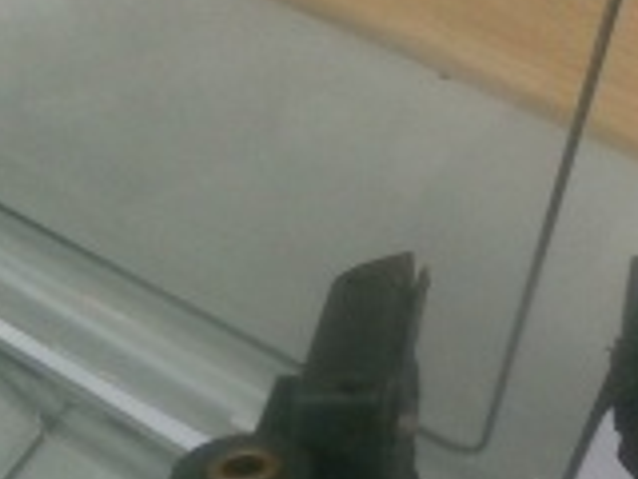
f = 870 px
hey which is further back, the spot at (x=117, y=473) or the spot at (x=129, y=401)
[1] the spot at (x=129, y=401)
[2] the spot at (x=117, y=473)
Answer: [2] the spot at (x=117, y=473)
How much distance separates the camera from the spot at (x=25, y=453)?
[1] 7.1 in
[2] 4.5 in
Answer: [1] 7.1 in
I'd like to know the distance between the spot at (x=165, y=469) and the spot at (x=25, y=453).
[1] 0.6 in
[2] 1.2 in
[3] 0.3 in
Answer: [2] 1.2 in
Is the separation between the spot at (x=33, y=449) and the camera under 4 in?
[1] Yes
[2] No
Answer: [2] No
